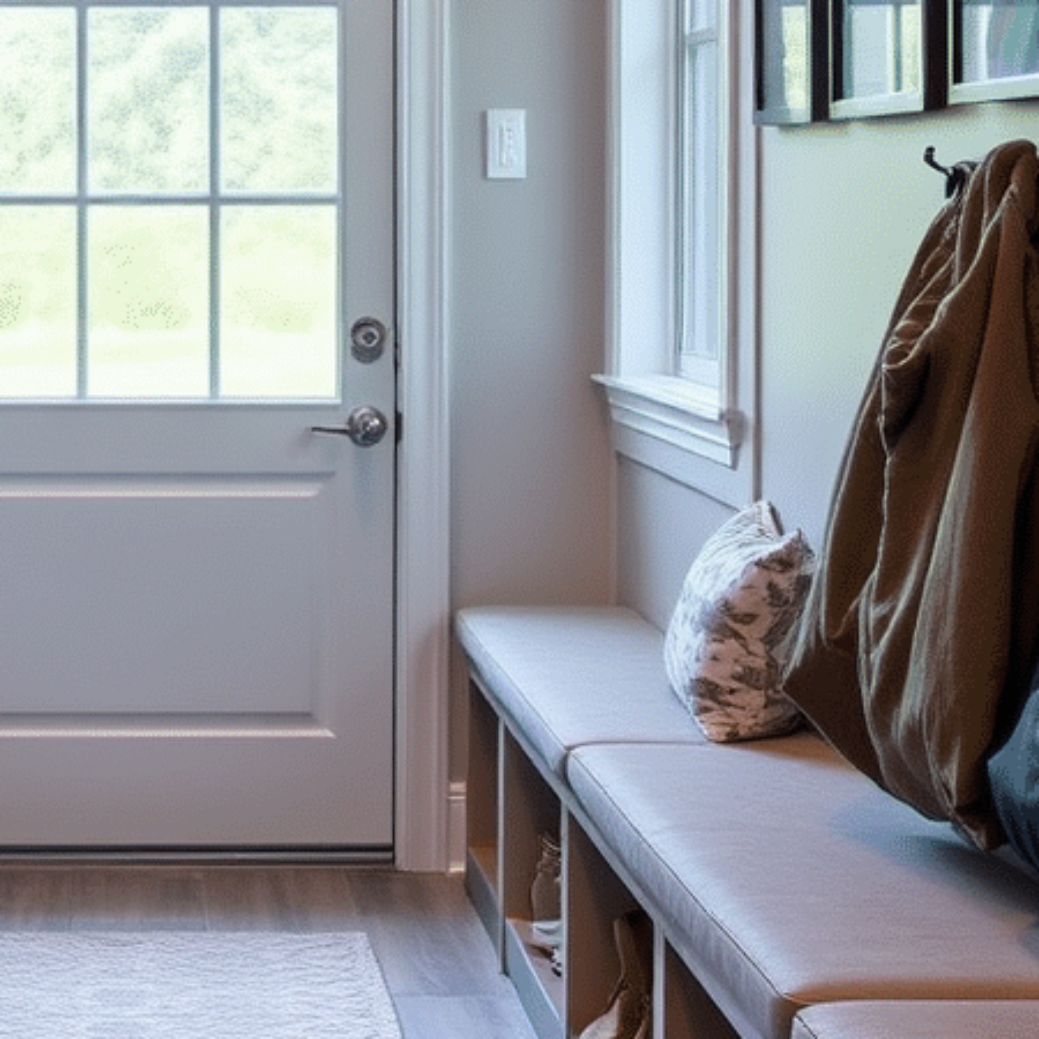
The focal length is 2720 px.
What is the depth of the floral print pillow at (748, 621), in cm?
365.8
